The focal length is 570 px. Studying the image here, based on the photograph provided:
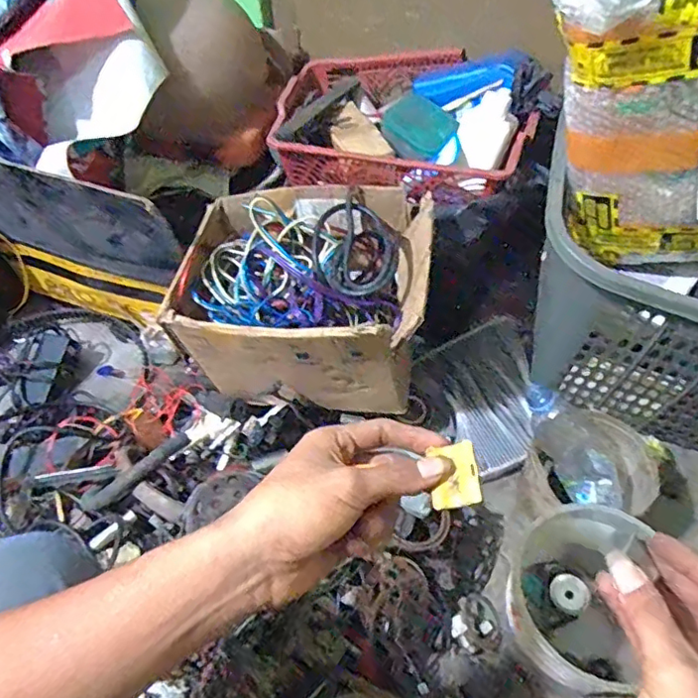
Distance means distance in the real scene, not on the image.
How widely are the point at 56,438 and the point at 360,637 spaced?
1.532 feet

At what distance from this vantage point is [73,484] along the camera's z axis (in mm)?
730

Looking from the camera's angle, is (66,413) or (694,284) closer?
(694,284)

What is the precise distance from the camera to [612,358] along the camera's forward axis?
2.269ft

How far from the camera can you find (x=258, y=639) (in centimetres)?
66.7

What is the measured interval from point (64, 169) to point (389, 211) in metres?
0.39

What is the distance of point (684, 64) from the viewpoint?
50.3cm

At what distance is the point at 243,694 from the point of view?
25.50 inches

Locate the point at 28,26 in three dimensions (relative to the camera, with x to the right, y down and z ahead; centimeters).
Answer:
(-36.7, -36.9, 63.9)

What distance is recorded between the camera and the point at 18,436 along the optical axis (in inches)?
30.72

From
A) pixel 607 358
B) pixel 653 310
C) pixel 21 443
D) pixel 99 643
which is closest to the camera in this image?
pixel 99 643

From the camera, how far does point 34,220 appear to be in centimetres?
79.2

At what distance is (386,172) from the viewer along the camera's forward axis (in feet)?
2.51

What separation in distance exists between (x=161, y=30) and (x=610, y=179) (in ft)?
1.83

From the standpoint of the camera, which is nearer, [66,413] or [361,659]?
[361,659]

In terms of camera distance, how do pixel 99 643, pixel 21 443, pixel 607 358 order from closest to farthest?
pixel 99 643 < pixel 607 358 < pixel 21 443

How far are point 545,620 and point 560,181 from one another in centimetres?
52.0

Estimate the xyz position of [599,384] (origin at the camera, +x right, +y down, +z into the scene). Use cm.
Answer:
(32.5, 4.5, 75.1)

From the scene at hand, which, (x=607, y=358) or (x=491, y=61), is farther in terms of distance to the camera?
(x=491, y=61)

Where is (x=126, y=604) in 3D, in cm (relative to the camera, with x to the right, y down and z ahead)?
(-11.4, 13.0, 29.5)

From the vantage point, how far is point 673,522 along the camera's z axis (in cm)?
77.4

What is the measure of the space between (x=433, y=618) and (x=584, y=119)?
1.874 ft

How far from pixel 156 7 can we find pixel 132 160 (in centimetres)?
18.4
